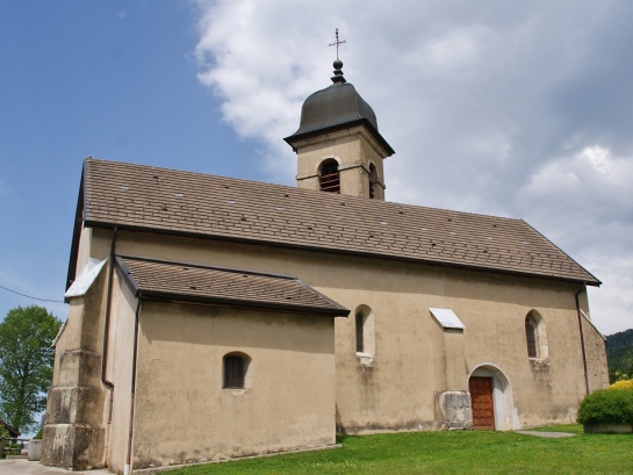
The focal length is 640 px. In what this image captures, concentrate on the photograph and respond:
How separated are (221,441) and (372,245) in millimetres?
8776

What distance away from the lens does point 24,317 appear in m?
44.5

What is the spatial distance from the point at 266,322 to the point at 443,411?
23.5ft

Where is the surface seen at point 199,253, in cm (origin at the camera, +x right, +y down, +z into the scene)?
(-337, 47, 1827)

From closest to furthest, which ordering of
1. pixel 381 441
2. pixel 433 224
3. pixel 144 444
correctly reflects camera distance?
pixel 144 444 → pixel 381 441 → pixel 433 224

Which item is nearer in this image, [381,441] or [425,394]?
[381,441]

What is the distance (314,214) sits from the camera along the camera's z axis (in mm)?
21750

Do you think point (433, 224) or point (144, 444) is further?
point (433, 224)

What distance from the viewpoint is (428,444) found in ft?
52.4

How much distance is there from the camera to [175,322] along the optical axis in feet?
47.8

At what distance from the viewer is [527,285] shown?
2325 centimetres

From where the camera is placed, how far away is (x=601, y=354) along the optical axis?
2350 centimetres

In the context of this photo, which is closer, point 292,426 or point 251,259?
point 292,426

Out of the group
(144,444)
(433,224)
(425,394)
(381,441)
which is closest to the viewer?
(144,444)

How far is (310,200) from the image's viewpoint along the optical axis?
22937mm

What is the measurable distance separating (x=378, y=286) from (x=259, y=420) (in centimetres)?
707

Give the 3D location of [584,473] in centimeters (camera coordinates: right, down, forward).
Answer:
(450, 396, 1069)

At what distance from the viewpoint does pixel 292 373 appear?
51.5 feet

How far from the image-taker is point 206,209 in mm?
19516

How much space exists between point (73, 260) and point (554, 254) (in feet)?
60.3

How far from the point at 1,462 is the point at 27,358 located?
98.2ft

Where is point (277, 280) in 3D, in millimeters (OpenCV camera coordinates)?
(-1143, 1243, 18386)

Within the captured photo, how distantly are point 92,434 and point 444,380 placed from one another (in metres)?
10.5
